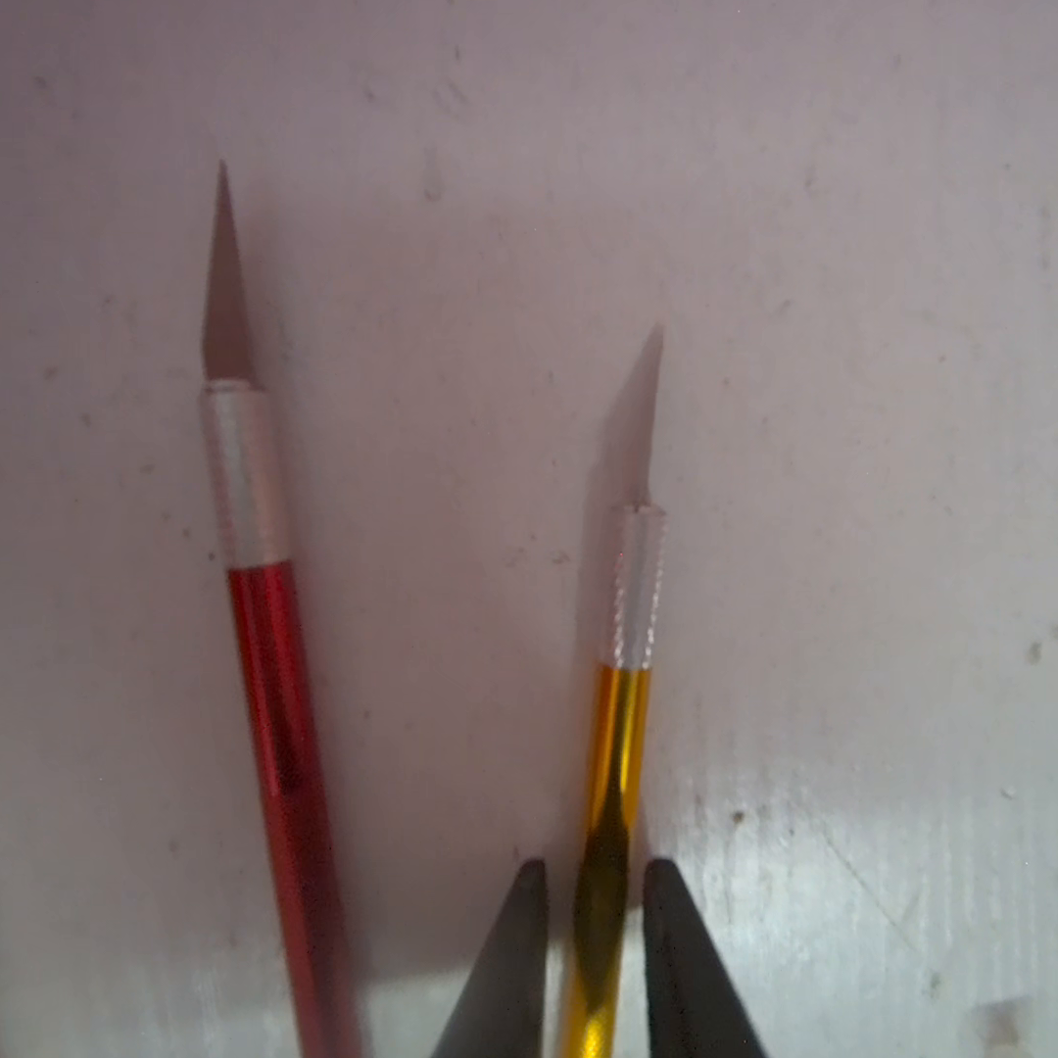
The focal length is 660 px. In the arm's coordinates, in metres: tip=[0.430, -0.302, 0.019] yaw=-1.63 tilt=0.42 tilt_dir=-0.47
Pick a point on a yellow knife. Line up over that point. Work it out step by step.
Yellow knife: at (619, 765)
Spot straight below the gripper: (595, 900)
Gap right in the image ~ 0.004 m
Gap up in the image ~ 0.019 m
Image right, in the arm's axes = (cos(yaw), sin(yaw)) = (cos(-1.63), sin(-1.63)) = (-0.059, -0.998)
Image up, in the arm's axes = (-sin(yaw), cos(yaw)) = (0.998, -0.059)
Move = gap right * image right + gap up * image up = 0.004 * (-0.059, -0.998) + 0.019 * (0.998, -0.059) = (0.019, -0.005) m
Target = tip + move = (0.430, -0.302) + (0.019, -0.005) = (0.449, -0.307) m
Distance to move = sqrt(0.019**2 + (-0.005)**2) = 0.01965 m
Already lined up (within 0.02 m)? 0.01965 < 0.02, so yes
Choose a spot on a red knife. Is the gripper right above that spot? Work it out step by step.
Red knife: at (280, 714)
Spot straight below the gripper: (595, 900)
Gap right in the image ~ -0.041 m
Gap up in the image ~ 0.030 m
Image right, in the arm's axes = (cos(yaw), sin(yaw)) = (cos(-1.63), sin(-1.63)) = (-0.059, -0.998)
Image up, in the arm's axes = (-sin(yaw), cos(yaw)) = (0.998, -0.059)
Move = gap right * image right + gap up * image up = -0.041 * (-0.059, -0.998) + 0.030 * (0.998, -0.059) = (0.032, 0.039) m
Target = tip + move = (0.430, -0.302) + (0.032, 0.039) = (0.462, -0.263) m
Distance to move = sqrt(0.032**2 + 0.039**2) = 0.050 m
Lined up (within 0.02 m)? 0.050 >= 0.02, so no
